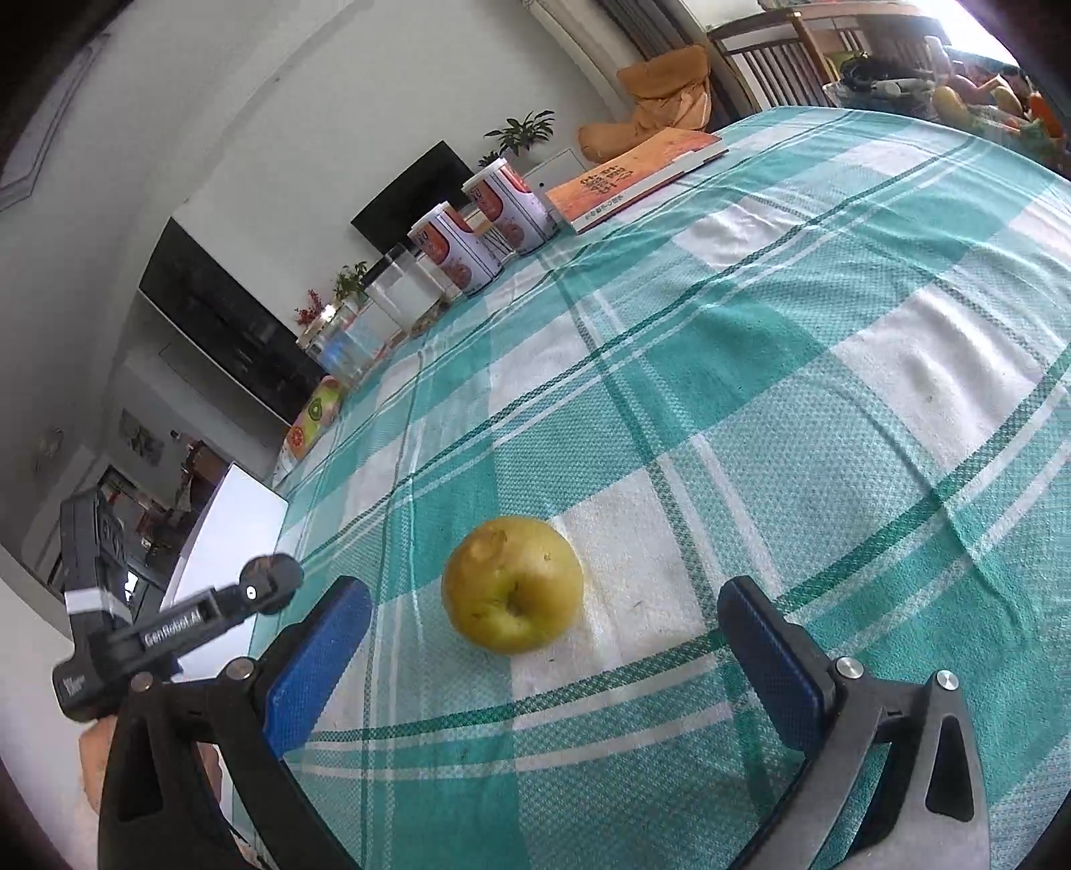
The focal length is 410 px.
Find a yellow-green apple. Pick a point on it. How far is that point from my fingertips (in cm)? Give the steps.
Where the fingertips would meet: pixel (545, 574), depth ≈ 12.9 cm
Yellow-green apple: pixel (511, 583), depth ≈ 12.0 cm
Forward = object depth - fingertip depth = 12.0 - 12.9 = -0.9 cm
Right of the fingertips ≈ -1.0 cm
Down from the fingertips ≈ 0.1 cm
Straight-line distance = sqrt(forward^2 + right^2 + down^2) = sqrt((-0.9)^2 + (-1.0)^2 + 0.1^2) = 1.3 cm
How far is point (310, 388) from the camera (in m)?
3.050
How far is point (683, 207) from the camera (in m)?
0.290
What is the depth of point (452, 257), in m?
0.445
